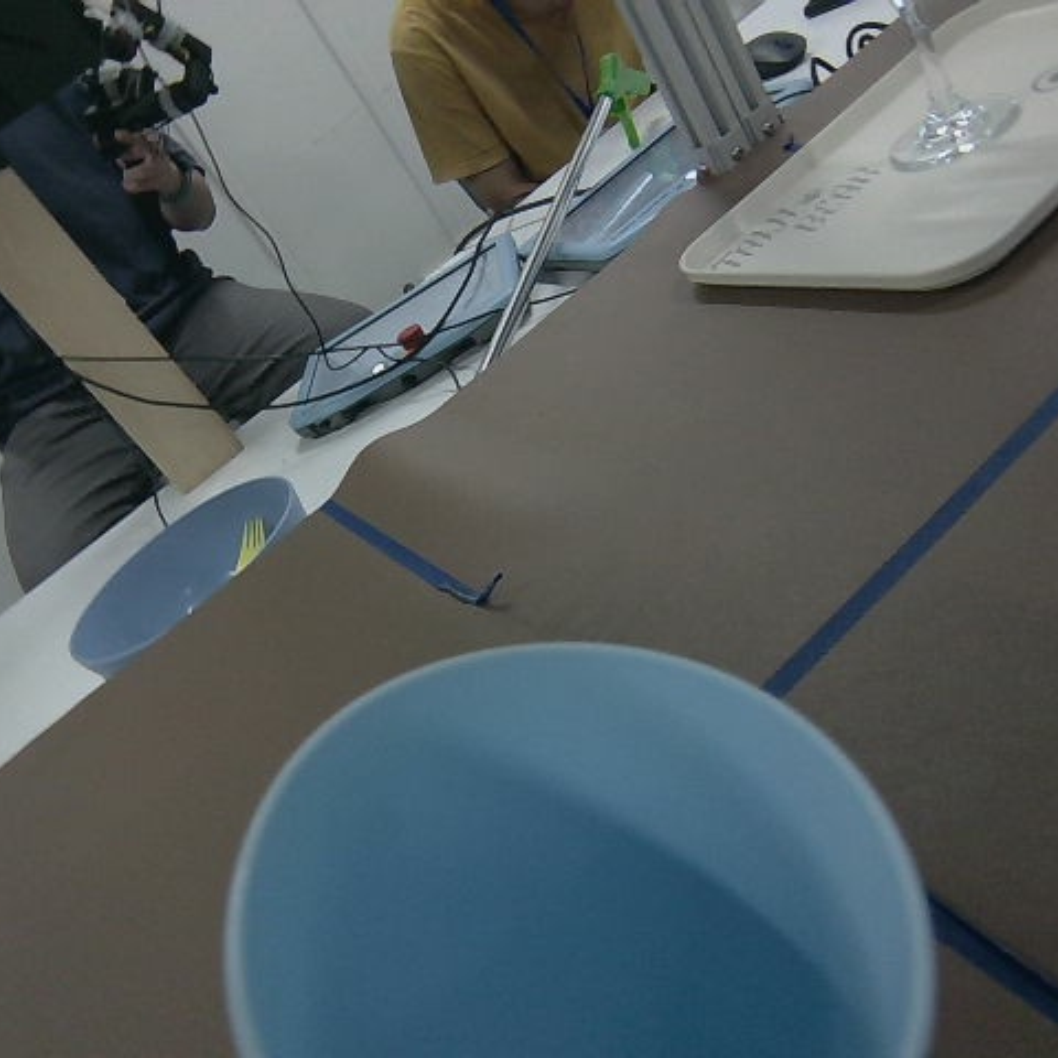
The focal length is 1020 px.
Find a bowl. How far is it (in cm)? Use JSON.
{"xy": [181, 567], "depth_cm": 81.7}
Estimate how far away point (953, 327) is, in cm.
44.1
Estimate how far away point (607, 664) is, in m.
0.18
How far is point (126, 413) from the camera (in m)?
1.16
